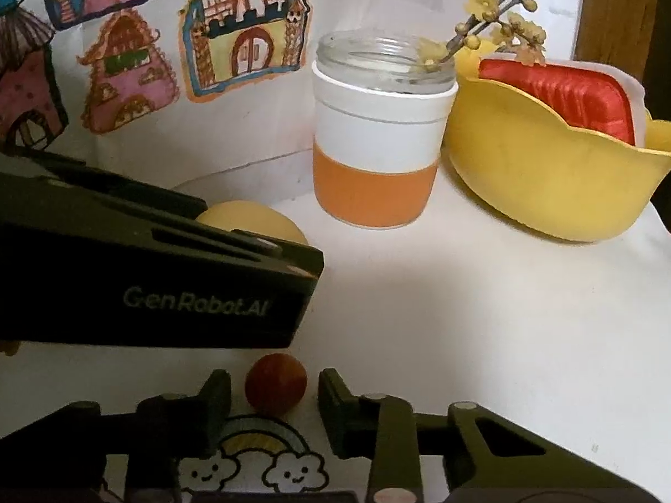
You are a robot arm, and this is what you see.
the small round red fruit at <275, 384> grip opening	26 mm
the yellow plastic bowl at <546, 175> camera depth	197 mm
